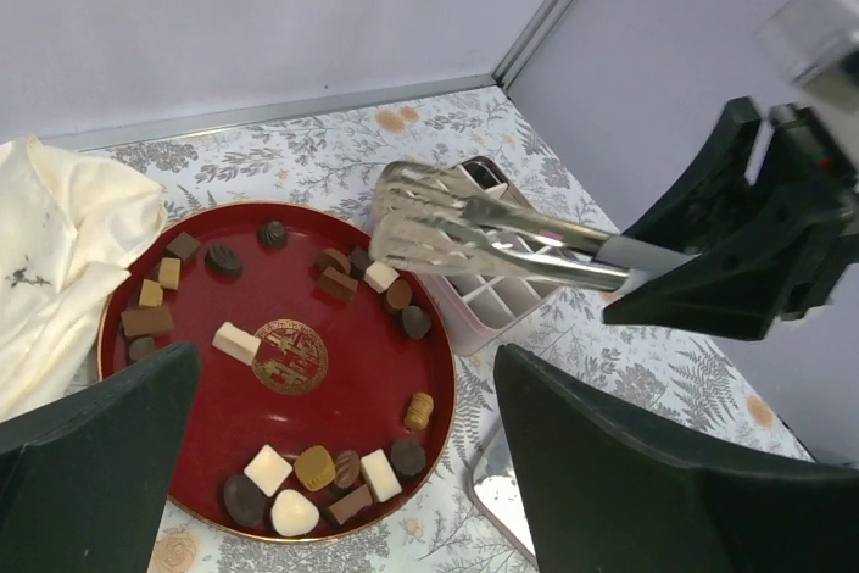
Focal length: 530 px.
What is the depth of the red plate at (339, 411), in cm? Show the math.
Actual span ≈ 29.5 cm
Edge pixels: (196, 215), (371, 522)
Span in the image = √((371 − 196)² + (522 − 215)²) = 353 px
Depth = focal length × actual span ÷ span in the image = 530 × 29.5 ÷ 353 = 44.3 cm
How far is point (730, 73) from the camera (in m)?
0.646
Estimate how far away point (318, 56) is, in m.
0.598
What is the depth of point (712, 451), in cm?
7.4
